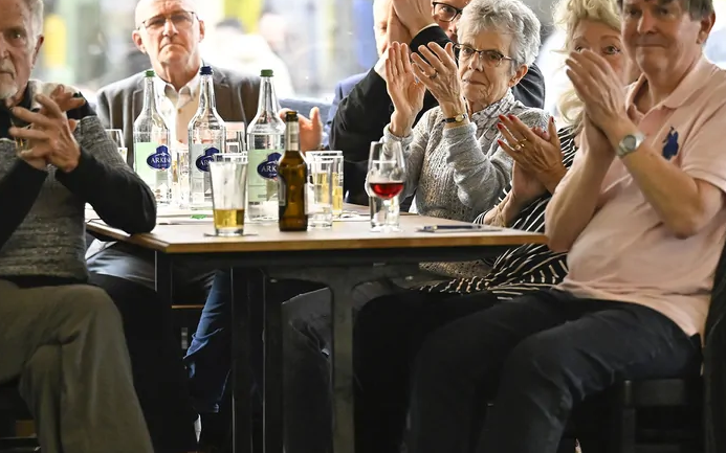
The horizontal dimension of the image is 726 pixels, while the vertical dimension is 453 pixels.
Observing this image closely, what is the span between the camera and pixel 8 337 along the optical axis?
17.0 ft

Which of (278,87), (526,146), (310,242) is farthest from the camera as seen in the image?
(278,87)

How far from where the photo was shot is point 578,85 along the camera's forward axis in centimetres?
524

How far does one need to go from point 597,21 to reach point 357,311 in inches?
37.0

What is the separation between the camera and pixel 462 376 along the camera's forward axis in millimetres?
5291

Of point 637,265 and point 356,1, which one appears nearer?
point 637,265

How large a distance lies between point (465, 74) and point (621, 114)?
5.40 ft

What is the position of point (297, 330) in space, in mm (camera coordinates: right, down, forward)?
(-160, 252, 6623)

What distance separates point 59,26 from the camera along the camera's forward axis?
10770 mm

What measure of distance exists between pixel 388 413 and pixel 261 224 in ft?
1.77

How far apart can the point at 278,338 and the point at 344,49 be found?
5529 mm

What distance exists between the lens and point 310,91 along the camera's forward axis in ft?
36.1

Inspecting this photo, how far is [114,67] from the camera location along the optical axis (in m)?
10.8

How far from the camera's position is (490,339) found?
17.6ft

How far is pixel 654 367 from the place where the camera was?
5.04m

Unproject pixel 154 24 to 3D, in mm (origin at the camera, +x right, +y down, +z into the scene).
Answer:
(-688, -668, 8997)

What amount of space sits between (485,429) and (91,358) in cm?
75

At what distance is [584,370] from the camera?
495 centimetres

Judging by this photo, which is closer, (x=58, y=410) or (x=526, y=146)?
(x=58, y=410)

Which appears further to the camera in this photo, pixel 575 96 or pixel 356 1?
pixel 356 1

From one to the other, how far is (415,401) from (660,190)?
668 millimetres

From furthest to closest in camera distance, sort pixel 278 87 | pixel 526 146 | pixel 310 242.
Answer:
pixel 278 87
pixel 526 146
pixel 310 242

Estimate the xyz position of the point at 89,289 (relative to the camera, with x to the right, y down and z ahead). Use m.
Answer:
(-0.53, 0.12, 5.26)
